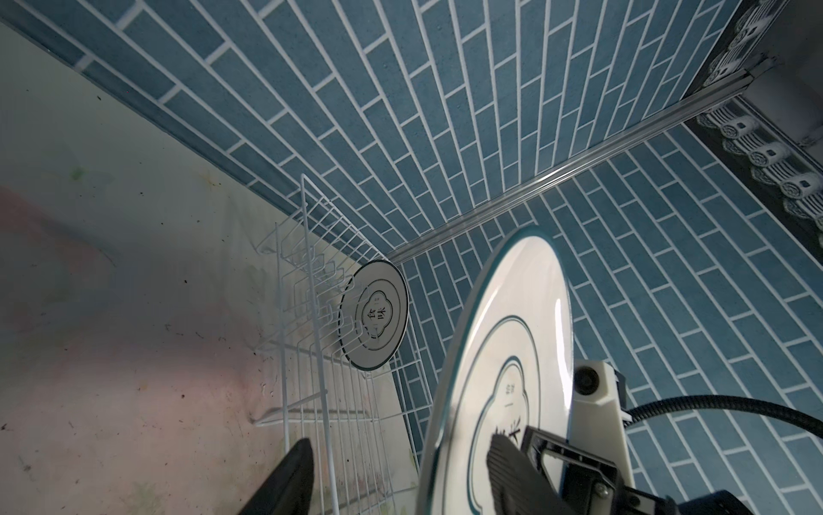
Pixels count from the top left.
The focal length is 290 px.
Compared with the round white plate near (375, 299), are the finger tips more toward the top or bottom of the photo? Bottom.
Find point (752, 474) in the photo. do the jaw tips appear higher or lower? Higher.
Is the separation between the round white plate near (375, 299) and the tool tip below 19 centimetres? No.
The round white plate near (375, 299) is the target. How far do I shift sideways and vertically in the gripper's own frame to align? Left 3.8 centimetres, down 16.8 centimetres.
